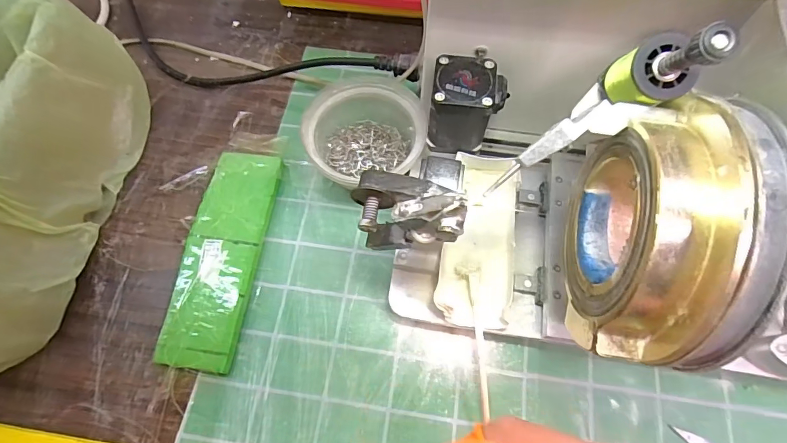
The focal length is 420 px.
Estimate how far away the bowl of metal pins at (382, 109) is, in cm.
36.5
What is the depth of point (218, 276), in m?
0.34
